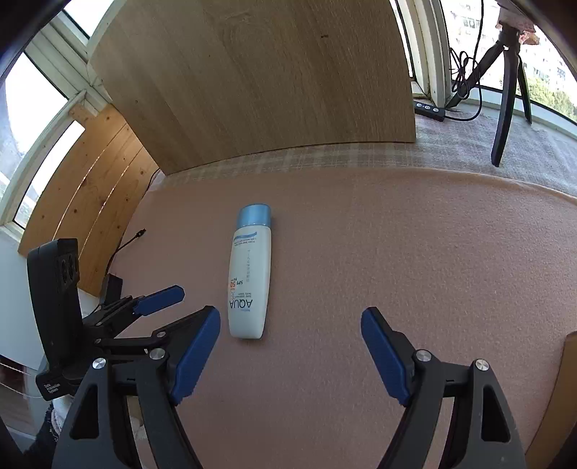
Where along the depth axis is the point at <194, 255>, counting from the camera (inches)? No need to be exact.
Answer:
12 inches
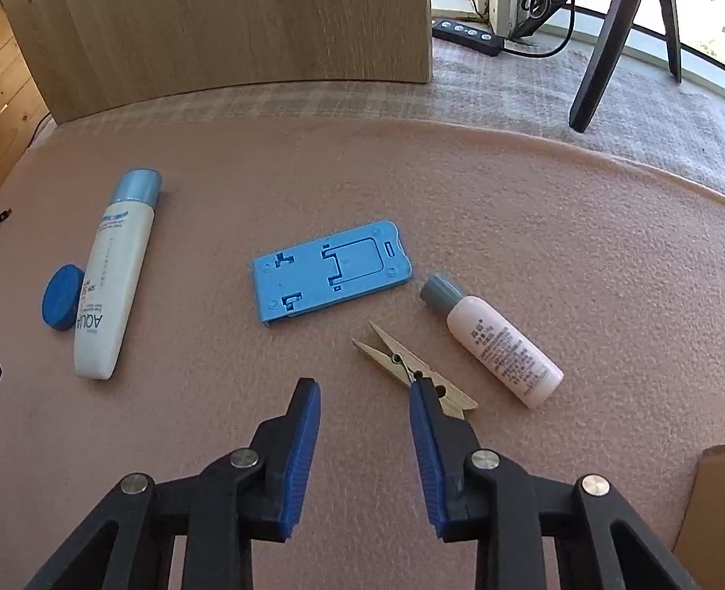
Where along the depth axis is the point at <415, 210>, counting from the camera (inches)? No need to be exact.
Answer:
8 inches
